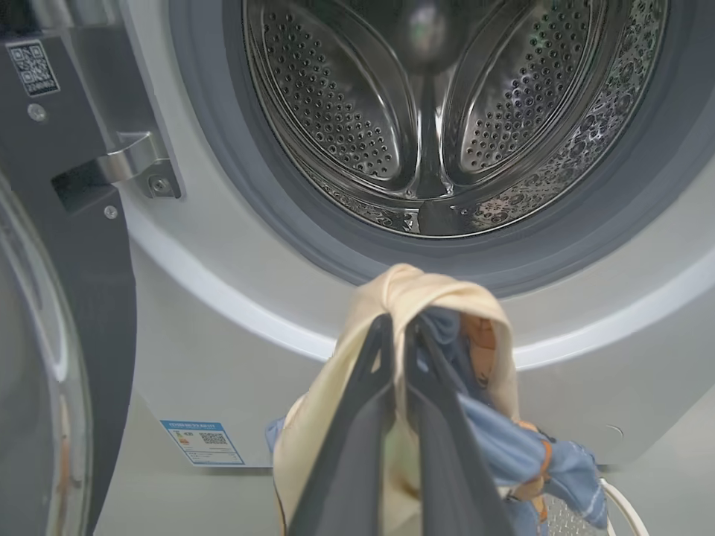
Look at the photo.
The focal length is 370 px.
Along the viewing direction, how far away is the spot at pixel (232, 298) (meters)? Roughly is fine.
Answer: 0.28m
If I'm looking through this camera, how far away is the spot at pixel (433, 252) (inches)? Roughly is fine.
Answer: 12in
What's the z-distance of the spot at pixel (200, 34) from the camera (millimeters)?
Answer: 172mm
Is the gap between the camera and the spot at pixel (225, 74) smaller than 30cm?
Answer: yes
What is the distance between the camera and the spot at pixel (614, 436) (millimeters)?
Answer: 364mm
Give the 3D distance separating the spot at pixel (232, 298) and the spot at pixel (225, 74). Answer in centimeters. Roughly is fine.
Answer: 16cm
